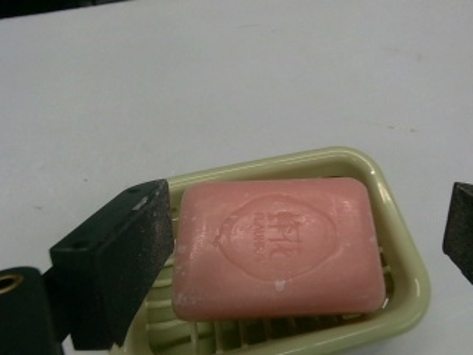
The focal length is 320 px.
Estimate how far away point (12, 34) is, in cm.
23.8
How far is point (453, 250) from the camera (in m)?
0.088
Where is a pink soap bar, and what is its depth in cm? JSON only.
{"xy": [277, 249], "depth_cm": 11.6}
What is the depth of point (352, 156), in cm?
15.2
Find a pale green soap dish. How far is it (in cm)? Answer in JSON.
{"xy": [161, 336], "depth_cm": 12.9}
